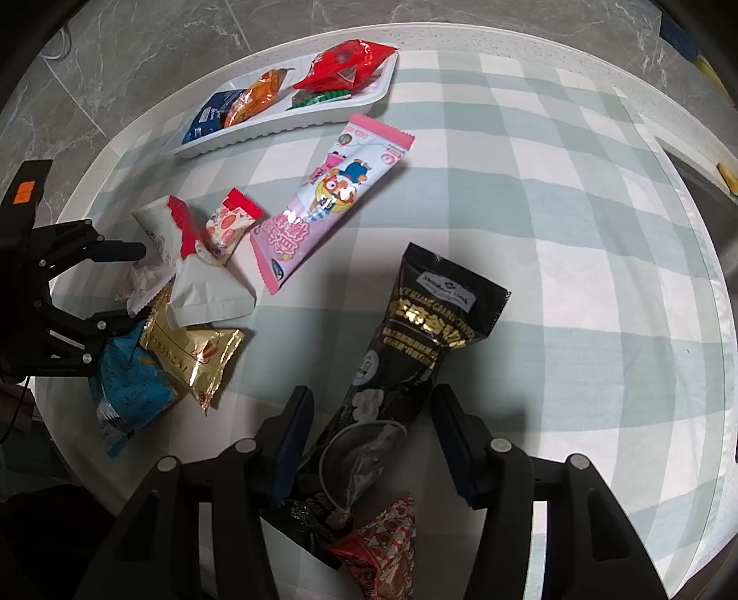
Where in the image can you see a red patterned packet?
(382, 544)

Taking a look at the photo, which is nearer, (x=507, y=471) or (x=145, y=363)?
(x=507, y=471)

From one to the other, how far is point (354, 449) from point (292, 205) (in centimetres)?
12.5

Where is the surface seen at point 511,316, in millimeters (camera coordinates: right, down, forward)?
(72, -1, 129)

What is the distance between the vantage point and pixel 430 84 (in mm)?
213

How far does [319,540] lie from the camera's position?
0.277 ft

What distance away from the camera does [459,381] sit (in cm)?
12.4

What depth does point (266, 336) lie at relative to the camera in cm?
15.2

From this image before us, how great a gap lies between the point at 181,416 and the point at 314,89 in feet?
0.973

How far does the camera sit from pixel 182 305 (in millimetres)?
128

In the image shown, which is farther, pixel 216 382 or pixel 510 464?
pixel 216 382

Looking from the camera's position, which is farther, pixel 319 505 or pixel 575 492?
pixel 319 505

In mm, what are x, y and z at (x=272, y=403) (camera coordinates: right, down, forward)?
(-51, 45, 139)

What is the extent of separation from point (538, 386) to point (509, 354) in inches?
0.88

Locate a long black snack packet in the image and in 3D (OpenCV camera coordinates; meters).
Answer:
[424,333], at (0.022, 0.006, 0.109)

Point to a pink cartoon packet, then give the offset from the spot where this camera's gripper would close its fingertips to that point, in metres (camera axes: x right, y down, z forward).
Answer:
[331,202], offset (-0.021, -0.098, 0.012)

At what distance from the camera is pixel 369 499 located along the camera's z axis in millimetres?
113

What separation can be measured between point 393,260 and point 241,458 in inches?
4.77

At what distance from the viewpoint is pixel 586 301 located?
0.122m

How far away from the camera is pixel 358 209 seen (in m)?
0.168
